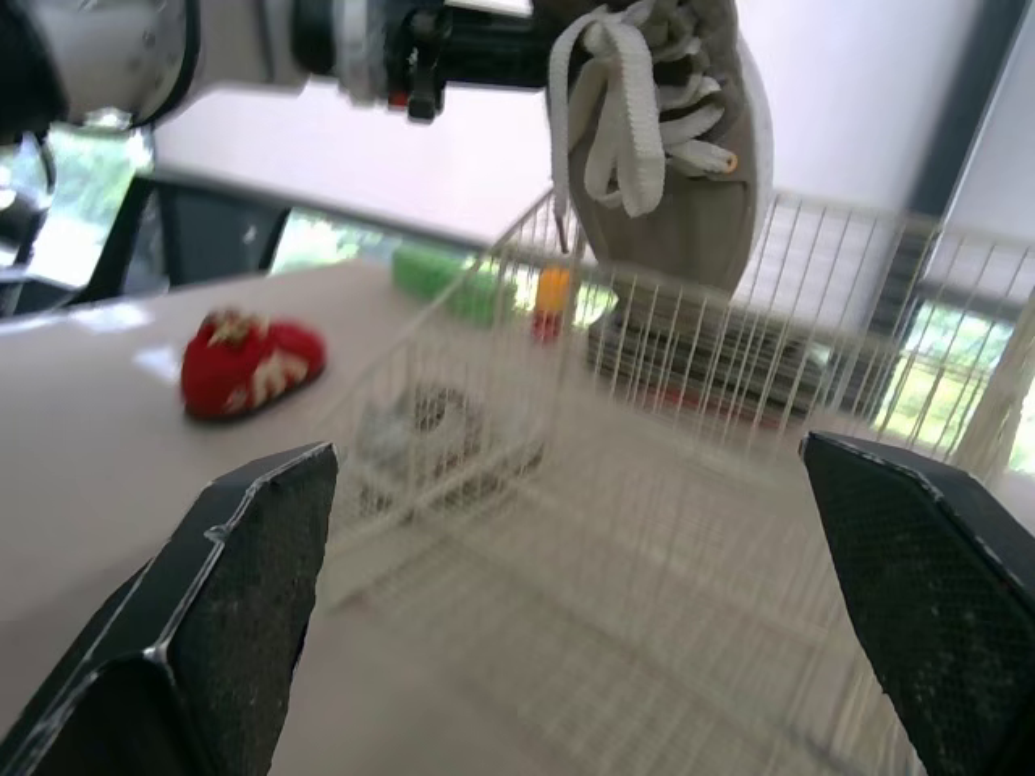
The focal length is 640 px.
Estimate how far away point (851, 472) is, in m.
0.087
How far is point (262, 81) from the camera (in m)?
0.318
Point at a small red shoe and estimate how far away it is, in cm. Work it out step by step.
Position in the image: (246, 362)
Endpoints: (183, 364), (324, 364)
Apparent size = 324 − 183 = 141 px
Real size ≈ 10.5 cm
Distance = focal length × real size ÷ apparent size = 640 × 10.5 ÷ 141 = 47.7 cm
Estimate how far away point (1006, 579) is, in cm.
6.0
